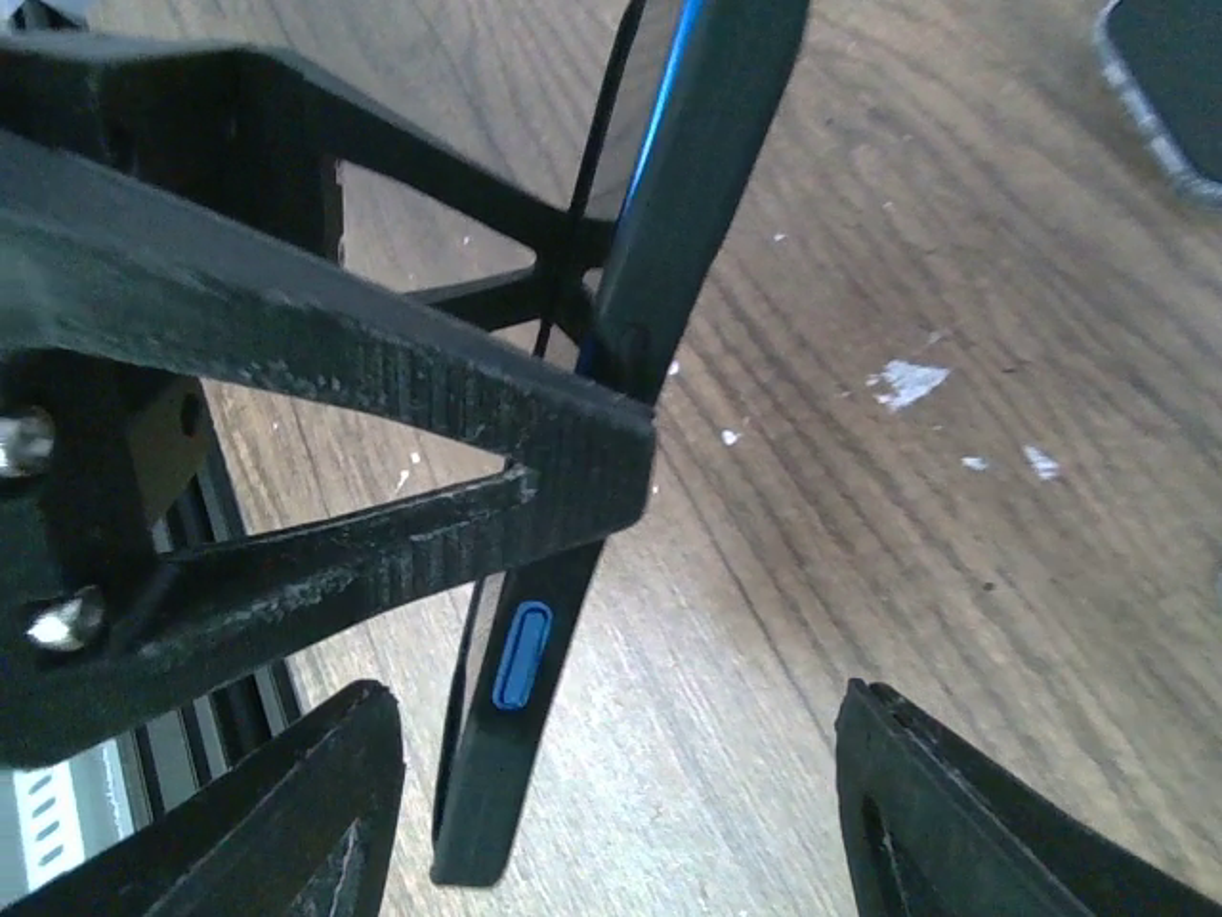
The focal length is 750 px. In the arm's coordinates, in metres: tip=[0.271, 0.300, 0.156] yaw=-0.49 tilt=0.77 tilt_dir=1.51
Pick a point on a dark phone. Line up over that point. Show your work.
Dark phone: at (1159, 46)
Where the gripper would land: (794, 681)
Offset right in the image ~ 0.114 m
Offset up in the image ~ 0.174 m
Image right, in the arm's axes = (cos(yaw), sin(yaw)) = (cos(-0.49), sin(-0.49)) = (0.882, -0.471)
Image up, in the arm's axes = (-sin(yaw), cos(yaw)) = (0.471, 0.882)
Move = offset right * image right + offset up * image up = 0.114 * (0.882, -0.471) + 0.174 * (0.471, 0.882) = (0.183, 0.100) m
New position = tip + move = (0.271, 0.300) + (0.183, 0.100) = (0.454, 0.400) m
Length of the move = sqrt(0.183**2 + 0.100**2) = 0.209 m
Lined up already (within 0.02 m)? 0.209 >= 0.02, so no
